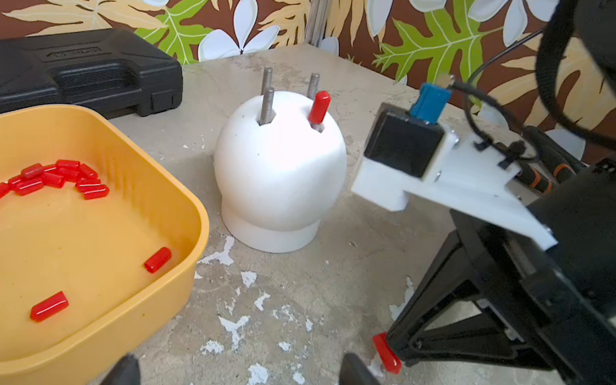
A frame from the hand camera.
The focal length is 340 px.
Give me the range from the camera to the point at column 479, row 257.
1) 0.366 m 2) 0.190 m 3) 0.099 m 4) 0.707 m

2

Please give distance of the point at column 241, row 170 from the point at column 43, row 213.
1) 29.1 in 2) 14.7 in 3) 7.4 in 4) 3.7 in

3

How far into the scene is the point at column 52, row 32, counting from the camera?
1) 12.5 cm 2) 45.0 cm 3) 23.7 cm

2

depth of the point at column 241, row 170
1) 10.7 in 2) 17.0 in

1

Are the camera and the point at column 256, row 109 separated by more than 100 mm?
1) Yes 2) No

1

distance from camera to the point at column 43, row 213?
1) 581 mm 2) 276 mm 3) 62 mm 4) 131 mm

2

